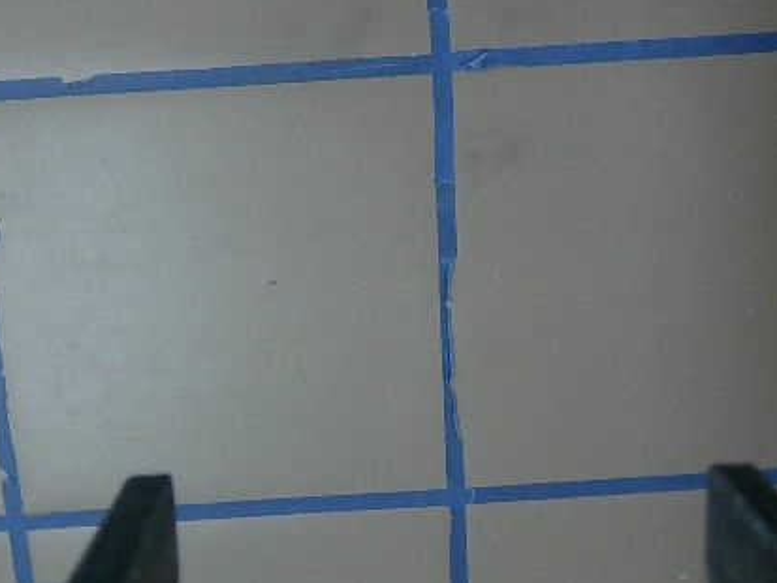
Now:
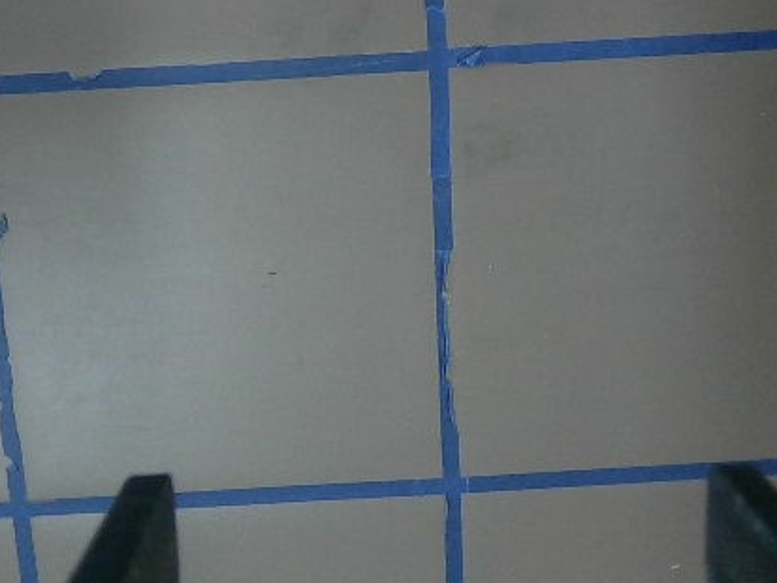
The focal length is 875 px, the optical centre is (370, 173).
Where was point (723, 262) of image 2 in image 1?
[734, 269]
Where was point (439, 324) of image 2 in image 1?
[443, 333]
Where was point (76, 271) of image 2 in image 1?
[70, 281]
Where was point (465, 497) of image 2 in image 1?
[470, 508]
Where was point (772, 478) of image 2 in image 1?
out of view
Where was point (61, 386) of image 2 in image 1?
[56, 398]
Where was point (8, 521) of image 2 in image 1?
[4, 535]
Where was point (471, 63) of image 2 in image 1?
[475, 66]
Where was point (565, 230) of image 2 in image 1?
[572, 237]
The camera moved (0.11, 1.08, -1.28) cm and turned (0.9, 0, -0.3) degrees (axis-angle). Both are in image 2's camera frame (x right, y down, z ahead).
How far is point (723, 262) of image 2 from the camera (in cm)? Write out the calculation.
Match in image 1: (734, 269)
Lens distortion: small
With the camera's turn undone = (734, 269) rotated by (-0.9, 0, 0.3) degrees = (734, 285)
Shift in y = 285 − 262 = 23 px
Pixels from centre = 285 − 173 = 112 px
Depth = (focal length × move down − pixels from centre × move ahead) ÷ shift = (875 × 1.08 − 112 × (-1.28)) ÷ 23 = (945 − (-143.36)) ÷ 23 = 1088.36 ÷ 23 = 47.3 cm
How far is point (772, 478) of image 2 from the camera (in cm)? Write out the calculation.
Match in image 1: out of view, so can't triangulate
Estimated depth ≈ 49.3 cm
